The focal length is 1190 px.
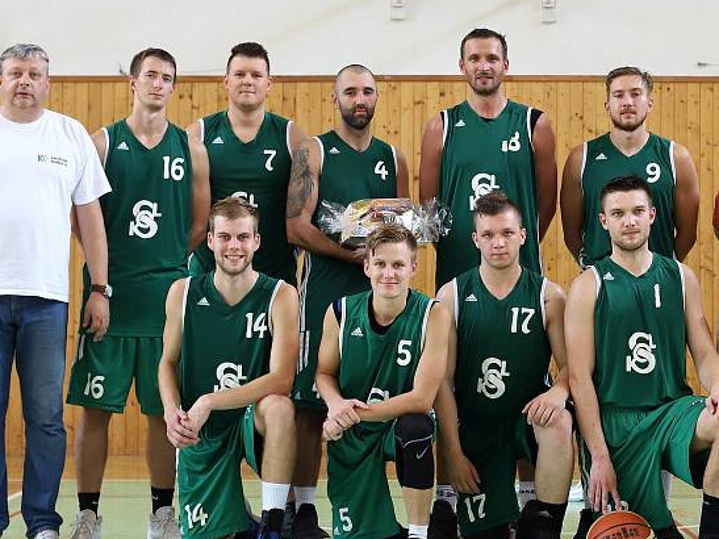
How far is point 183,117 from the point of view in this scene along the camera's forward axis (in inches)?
356

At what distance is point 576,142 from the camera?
8884 millimetres

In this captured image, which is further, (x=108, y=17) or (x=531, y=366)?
(x=108, y=17)

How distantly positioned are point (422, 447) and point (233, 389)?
75cm

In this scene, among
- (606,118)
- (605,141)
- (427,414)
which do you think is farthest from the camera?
(606,118)

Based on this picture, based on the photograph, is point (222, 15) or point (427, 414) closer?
point (427, 414)

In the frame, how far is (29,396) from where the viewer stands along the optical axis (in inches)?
180

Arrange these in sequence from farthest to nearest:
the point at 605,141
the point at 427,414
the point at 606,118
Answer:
1. the point at 606,118
2. the point at 605,141
3. the point at 427,414

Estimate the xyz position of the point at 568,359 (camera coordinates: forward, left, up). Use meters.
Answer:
(4.44, -0.78, -0.34)

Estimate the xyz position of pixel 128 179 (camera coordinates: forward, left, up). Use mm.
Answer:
(4947, 956, 373)

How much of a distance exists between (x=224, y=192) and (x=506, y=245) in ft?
4.52

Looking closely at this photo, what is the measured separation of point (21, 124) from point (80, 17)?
4.72 metres

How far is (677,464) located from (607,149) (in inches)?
62.3

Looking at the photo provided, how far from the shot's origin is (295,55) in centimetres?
899

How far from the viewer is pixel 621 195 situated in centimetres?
433

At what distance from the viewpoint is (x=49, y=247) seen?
14.9ft

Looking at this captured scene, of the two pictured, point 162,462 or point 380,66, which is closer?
point 162,462

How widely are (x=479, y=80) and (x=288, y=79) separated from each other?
392 cm

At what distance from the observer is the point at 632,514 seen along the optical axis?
4.11 meters

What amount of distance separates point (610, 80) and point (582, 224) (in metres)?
0.67

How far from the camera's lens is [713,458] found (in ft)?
13.3

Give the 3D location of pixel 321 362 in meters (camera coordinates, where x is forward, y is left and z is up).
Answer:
(4.52, 0.14, -0.35)

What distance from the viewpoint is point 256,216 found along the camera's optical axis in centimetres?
464
